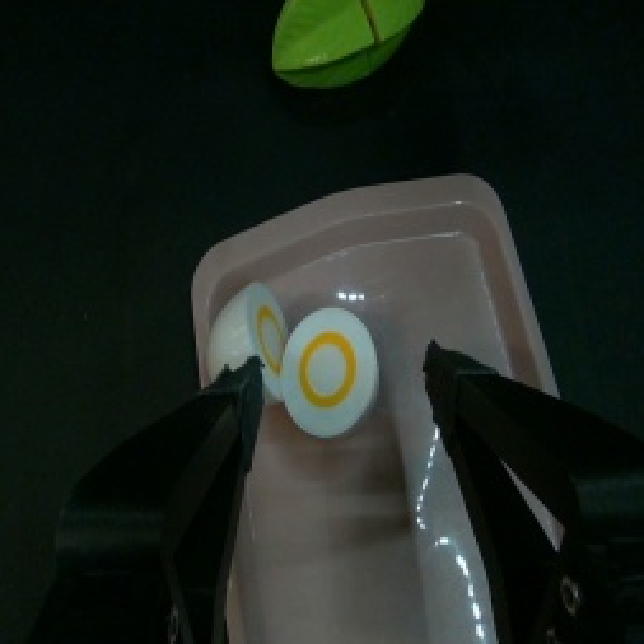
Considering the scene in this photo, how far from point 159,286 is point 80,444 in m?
0.061

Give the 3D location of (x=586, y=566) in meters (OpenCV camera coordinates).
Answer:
(0.046, 0.032, 0.069)

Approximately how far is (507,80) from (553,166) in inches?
1.75

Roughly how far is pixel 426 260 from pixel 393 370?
44 millimetres

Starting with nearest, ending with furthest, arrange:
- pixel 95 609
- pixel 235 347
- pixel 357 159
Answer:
pixel 95 609 → pixel 235 347 → pixel 357 159

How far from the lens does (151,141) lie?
20.8 centimetres

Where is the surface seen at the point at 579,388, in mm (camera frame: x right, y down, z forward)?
(117, 23, 179)

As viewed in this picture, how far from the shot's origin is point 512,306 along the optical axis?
0.181 m

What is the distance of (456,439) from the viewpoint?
0.122 metres

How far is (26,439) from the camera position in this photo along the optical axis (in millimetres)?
172

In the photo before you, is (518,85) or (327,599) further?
(518,85)

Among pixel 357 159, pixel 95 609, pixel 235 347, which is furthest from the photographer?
pixel 357 159

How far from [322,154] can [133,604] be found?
0.174m

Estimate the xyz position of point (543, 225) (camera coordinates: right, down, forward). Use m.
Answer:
(0.111, -0.036, 0.197)

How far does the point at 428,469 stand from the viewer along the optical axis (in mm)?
172

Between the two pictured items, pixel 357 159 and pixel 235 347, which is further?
pixel 357 159

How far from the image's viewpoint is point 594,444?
7.9 cm

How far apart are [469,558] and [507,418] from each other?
0.311ft

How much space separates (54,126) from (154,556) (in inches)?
8.23

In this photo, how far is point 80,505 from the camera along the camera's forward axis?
0.241 ft

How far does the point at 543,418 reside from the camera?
89 millimetres

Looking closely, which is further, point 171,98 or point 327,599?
point 171,98

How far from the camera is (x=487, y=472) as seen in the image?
11.5 cm
